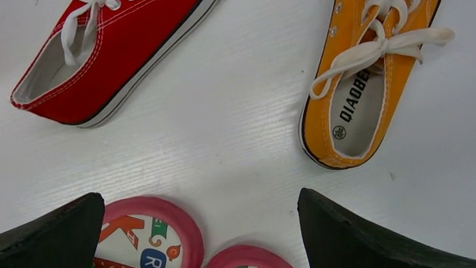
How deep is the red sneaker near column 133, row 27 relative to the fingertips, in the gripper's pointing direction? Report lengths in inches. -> The approach-axis offset between the TCP and the red sneaker near column 133, row 27 is 6.4 inches.
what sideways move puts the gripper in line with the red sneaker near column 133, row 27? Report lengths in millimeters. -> The sideways correction needed to align the end effector with the red sneaker near column 133, row 27 is 55 millimeters to the left.
